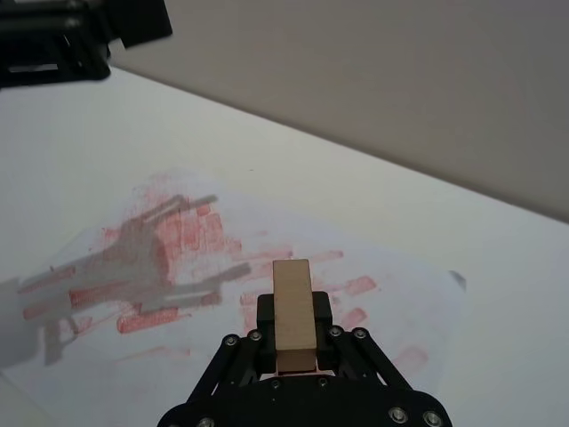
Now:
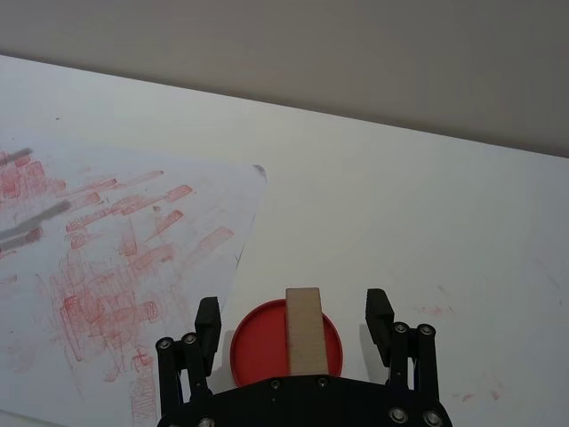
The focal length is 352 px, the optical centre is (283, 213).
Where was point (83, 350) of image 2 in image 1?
out of view
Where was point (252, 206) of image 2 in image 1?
[448, 326]
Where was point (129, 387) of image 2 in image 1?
out of view
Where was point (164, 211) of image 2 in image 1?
[344, 305]
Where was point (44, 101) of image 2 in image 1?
[227, 148]
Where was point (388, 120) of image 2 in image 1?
out of view
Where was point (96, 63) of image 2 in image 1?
[276, 115]
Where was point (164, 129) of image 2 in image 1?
[344, 201]
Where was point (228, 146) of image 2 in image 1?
[417, 237]
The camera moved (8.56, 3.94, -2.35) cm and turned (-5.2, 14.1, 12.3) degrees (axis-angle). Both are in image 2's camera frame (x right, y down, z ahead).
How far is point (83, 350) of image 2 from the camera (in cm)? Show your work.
Match in image 1: out of view, so can't triangulate
Depth by eye: about 20.6 cm
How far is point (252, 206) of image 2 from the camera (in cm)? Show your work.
Match in image 1: (448, 326)
Lens distortion: small
With the camera's turn undone = (448, 326) rotated by (5.2, -14.1, -12.3) degrees = (364, 259)
Parallax in x = 364 - 252 = 112 px
Pixels from centre = 364 - 283 = 81 px
Depth = (focal length * move right - pixels from centre * move ahead) / parallax = (352 * 8.56 - 81 * (-2.35)) / 112 = (3013.12 - (-190.35)) / 112 = 3203.47 / 112 = 28.6 cm
